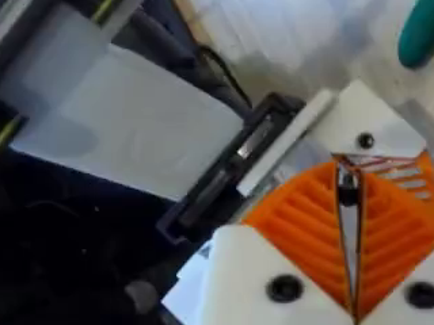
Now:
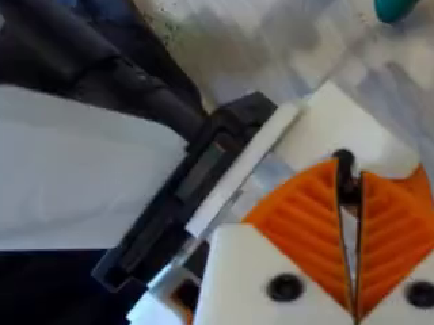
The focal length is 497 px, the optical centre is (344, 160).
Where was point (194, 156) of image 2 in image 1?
[250, 128]
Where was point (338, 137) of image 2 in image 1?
[363, 123]
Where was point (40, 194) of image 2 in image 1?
[138, 130]
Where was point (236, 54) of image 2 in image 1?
[279, 90]
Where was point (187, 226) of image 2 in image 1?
[237, 189]
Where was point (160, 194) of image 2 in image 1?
[219, 156]
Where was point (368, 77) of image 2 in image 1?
hidden
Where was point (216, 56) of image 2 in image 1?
[261, 90]
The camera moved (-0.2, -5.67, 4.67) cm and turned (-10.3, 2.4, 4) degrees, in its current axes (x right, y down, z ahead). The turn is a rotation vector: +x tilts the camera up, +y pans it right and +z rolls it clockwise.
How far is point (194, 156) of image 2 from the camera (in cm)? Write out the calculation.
Match in image 1: (250, 128)
Lens distortion: small
Without the rotation = (250, 128) rotated by (10.3, -2.4, -4) degrees = (220, 43)
Parallax in y = 43 - 156 = -113 px
Pixels from centre = 43 - 160 = -117 px
Depth = (focal length * move down - pixels from centre * move ahead) / parallax = (497 * (-5.67) - (-117) * 4.67) / (-113) = (-2817.99 - (-546.39)) / (-113) = -2271.6 / (-113) = 20.1 cm
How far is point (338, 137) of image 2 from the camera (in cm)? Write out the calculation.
Match in image 1: (363, 123)
Lens distortion: small
Without the rotation = (363, 123) rotated by (10.3, -2.4, -4) degrees = (336, 30)
Parallax in y = 30 - 137 = -107 px
Pixels from centre = 30 - 160 = -130 px
Depth = (focal length * move down - pixels from centre * move ahead) / parallax = (497 * (-5.67) - (-130) * 4.67) / (-107) = (-2817.99 - (-607.1)) / (-107) = -2210.89 / (-107) = 20.7 cm
